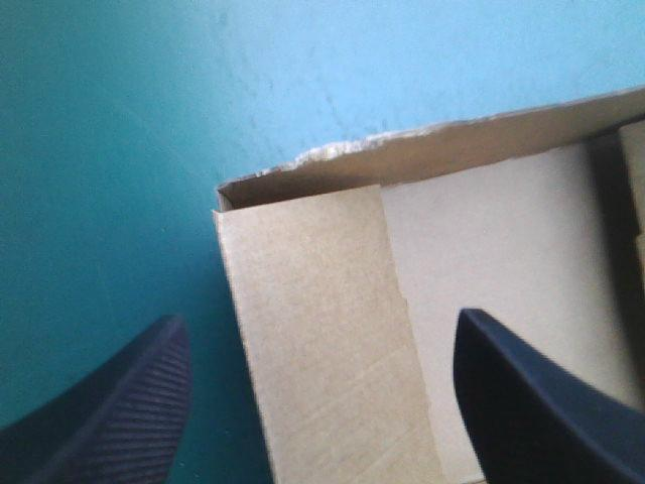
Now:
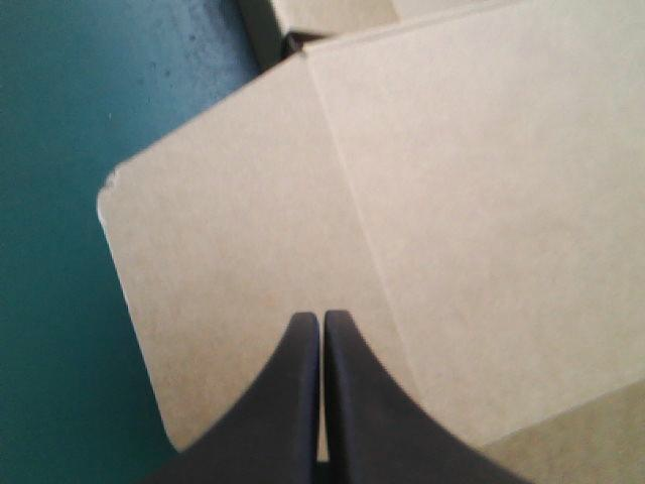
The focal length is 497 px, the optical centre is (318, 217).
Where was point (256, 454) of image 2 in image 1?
on the gripper
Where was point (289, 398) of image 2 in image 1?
on the gripper
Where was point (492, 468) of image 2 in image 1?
on the gripper
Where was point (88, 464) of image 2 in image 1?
out of view
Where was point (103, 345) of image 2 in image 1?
out of view
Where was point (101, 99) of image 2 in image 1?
out of view
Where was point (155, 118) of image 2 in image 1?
out of view
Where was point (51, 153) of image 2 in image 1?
out of view
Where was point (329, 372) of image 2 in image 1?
on the gripper
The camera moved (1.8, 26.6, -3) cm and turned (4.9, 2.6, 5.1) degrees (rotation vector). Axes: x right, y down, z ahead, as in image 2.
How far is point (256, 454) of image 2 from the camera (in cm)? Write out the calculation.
Same point in image 1: it moves with the camera, so can't triangulate
Depth ≈ 6.4 cm
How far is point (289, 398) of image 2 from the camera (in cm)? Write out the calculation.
Same point in image 1: it moves with the camera, so can't triangulate
Depth ≈ 7.9 cm
